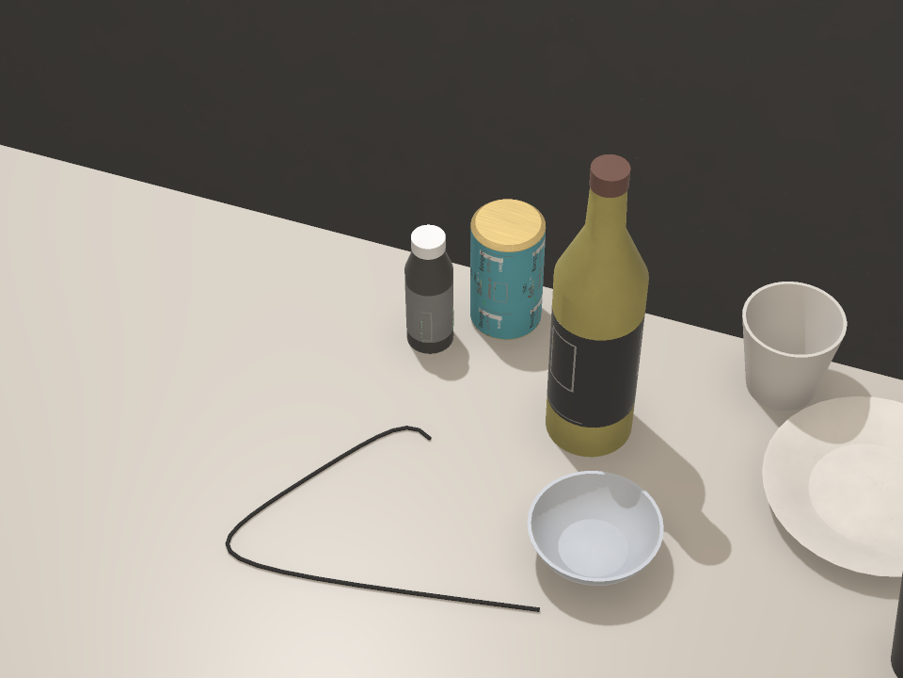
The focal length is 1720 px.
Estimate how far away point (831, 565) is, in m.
1.414
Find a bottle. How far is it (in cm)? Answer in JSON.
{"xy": [597, 322], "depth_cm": 136.4}
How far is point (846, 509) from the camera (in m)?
1.446
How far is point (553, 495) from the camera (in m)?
1.430
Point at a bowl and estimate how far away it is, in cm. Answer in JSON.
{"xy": [595, 527], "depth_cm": 143.5}
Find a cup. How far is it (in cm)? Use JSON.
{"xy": [790, 331], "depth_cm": 154.2}
